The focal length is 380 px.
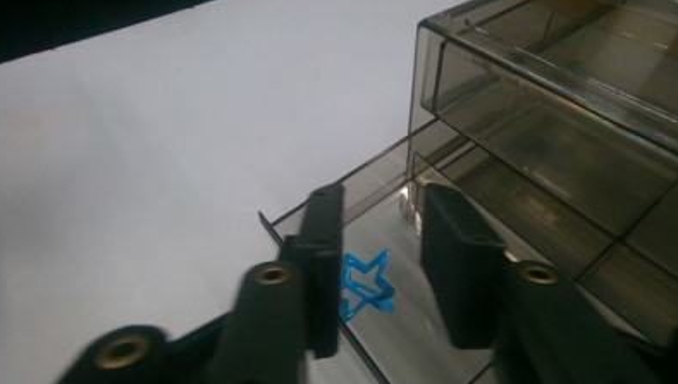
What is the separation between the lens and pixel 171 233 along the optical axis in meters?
0.203

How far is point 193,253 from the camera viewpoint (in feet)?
0.637

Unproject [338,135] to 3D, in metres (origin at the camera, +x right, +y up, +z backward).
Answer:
(0.000, 0.038, -0.249)

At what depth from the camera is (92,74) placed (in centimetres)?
30.8

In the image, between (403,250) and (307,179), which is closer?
(403,250)

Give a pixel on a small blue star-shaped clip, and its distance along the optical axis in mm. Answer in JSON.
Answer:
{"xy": [367, 286], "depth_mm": 178}

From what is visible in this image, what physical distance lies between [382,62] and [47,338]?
27.3 centimetres

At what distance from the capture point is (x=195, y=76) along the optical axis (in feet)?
0.985

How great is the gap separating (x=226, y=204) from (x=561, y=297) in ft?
0.604

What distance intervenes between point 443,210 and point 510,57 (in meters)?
0.055

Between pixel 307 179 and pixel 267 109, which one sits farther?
pixel 267 109

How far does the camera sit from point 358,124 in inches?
10.03

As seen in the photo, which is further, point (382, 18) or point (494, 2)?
point (382, 18)

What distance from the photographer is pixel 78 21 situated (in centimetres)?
38.5

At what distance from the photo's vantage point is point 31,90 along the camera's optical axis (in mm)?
296

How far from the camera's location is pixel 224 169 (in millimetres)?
233

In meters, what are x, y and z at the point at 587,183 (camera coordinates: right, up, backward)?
(0.069, 0.002, -0.102)

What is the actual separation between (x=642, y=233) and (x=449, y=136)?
0.068 m
